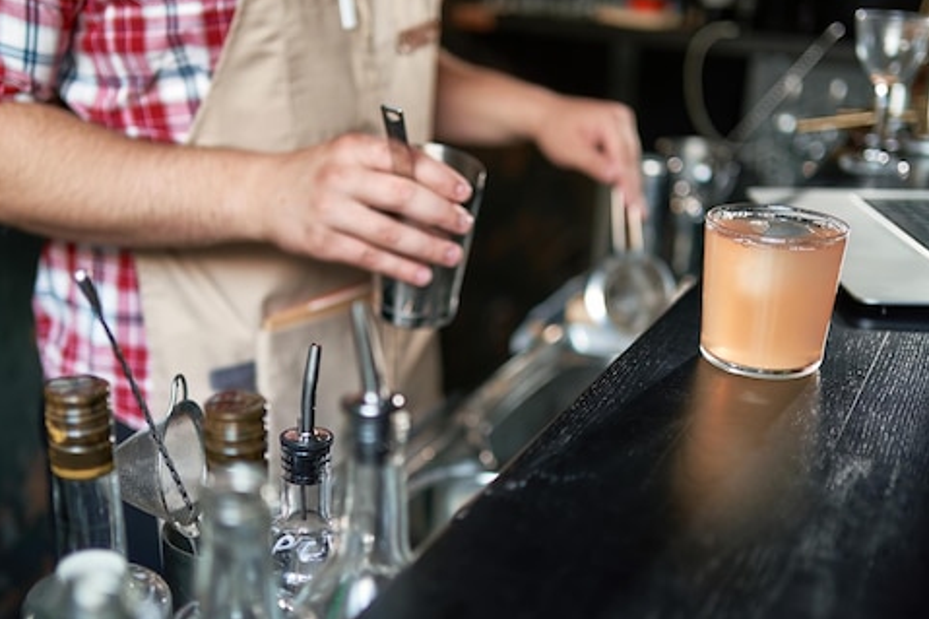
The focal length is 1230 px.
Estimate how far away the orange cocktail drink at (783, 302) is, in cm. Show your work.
Edge pixels: (774, 205), (774, 379)
True span ≈ 11.3 cm
Span in pixels = 379 - 205 = 174 px
Distance from the camera = focal length · true span / span in pixels = 1230 · 11.3 / 174 = 79.9 cm
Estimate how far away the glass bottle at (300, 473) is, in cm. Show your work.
Edge pixels: (311, 344), (311, 580)
True span ≈ 12.6 cm
Span in pixels = 580 - 344 = 236 px
Distance from the camera = focal length · true span / span in pixels = 1230 · 12.6 / 236 = 65.7 cm
